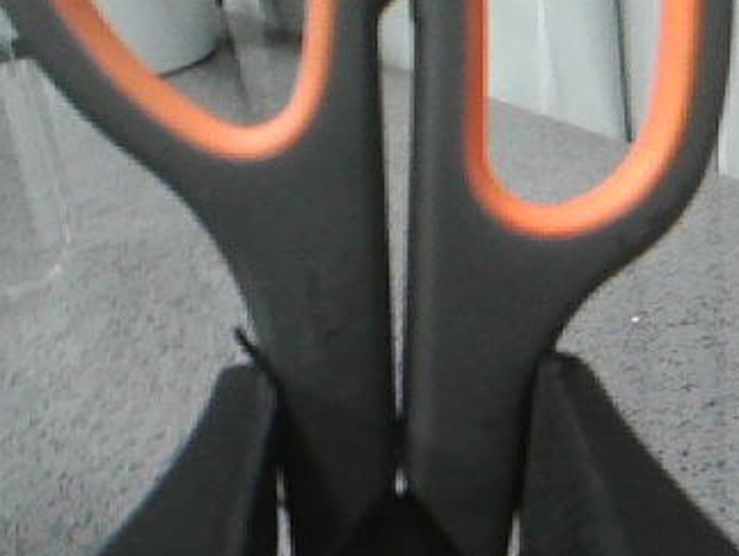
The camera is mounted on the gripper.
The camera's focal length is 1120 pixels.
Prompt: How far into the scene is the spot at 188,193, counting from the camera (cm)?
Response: 10.4 centimeters.

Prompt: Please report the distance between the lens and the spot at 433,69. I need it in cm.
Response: 10.3 centimeters.

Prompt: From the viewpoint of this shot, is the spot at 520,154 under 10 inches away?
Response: No.

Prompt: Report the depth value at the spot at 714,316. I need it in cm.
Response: 48.4 centimeters.

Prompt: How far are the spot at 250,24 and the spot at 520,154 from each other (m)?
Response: 0.467 meters.

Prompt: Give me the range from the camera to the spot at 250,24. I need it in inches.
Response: 41.7 inches.

